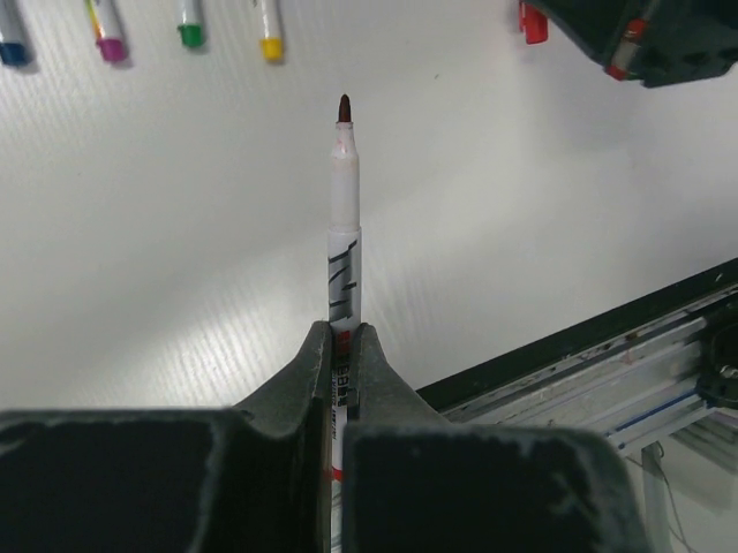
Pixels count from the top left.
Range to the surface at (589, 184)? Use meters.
0.284 meters
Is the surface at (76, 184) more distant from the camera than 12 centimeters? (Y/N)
Y
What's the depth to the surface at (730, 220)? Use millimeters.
329 millimeters
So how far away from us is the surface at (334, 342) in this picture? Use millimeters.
121 millimeters
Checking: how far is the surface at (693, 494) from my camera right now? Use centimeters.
74.6 centimeters
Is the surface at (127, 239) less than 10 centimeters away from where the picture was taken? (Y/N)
N
